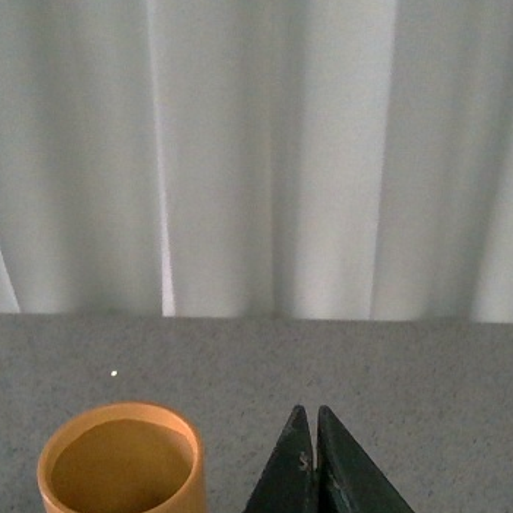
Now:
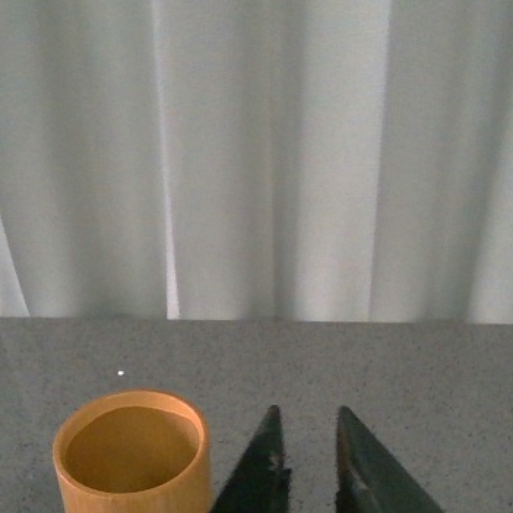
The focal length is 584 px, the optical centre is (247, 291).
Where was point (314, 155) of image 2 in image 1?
[316, 149]
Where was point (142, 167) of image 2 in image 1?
[136, 159]
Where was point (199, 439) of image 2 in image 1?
[193, 455]
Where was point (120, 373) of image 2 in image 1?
[113, 373]
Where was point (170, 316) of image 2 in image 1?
[165, 313]
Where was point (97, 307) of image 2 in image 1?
[90, 303]
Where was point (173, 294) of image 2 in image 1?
[168, 290]
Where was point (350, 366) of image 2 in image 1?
[350, 367]
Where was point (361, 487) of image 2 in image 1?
on the gripper
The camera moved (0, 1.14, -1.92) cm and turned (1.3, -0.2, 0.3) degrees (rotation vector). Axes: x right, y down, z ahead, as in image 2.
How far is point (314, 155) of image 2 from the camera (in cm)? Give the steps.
In image 1: (316, 149)
Lens distortion: small
With the camera's turn undone = (316, 149) rotated by (-1.3, 0.2, -0.3) degrees = (317, 163)
Parallax in y = 163 - 155 = 8 px, too small to triangulate
Estimated depth ≈ 56.3 cm
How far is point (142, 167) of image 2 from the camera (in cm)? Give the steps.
In image 1: (136, 159)
Lens distortion: small
With the camera's turn undone = (136, 159) rotated by (-1.3, 0.2, -0.3) degrees = (138, 174)
Parallax in y = 174 - 167 = 7 px, too small to triangulate
Estimated depth ≈ 60.1 cm
